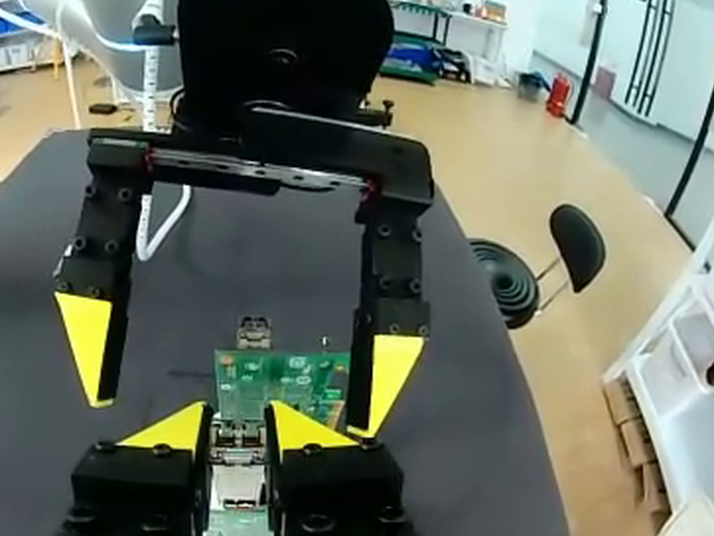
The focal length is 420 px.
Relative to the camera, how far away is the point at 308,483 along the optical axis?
3.02 inches

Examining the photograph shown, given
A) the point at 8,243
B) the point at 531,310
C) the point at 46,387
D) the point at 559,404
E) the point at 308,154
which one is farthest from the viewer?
the point at 559,404

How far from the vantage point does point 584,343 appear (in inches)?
59.44

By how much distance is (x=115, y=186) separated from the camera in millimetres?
130

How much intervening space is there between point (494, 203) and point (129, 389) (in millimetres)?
2124

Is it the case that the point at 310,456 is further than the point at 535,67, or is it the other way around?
the point at 535,67

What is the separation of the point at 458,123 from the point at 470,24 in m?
1.747

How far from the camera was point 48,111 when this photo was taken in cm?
229.4

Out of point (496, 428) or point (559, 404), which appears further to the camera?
point (559, 404)

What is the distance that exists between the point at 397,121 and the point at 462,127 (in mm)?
532

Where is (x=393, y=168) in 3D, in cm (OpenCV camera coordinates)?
(1.5, -3.7, 15.4)

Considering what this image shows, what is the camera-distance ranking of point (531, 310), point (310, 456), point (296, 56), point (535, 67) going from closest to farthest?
point (310, 456), point (296, 56), point (531, 310), point (535, 67)

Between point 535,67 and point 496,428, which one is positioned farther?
point 535,67

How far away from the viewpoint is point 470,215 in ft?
6.646

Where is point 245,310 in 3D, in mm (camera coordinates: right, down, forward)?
(-105, 41, 386)

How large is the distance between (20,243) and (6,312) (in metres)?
0.117

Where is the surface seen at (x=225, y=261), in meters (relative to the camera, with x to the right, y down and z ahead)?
(-0.139, -0.007, 0.430)

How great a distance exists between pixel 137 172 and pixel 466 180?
231.4 cm

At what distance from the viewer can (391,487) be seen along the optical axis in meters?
0.079

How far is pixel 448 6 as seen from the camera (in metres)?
3.636

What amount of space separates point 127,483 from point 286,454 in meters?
0.036

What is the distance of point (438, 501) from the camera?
0.278m

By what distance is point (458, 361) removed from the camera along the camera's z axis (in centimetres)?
38.4
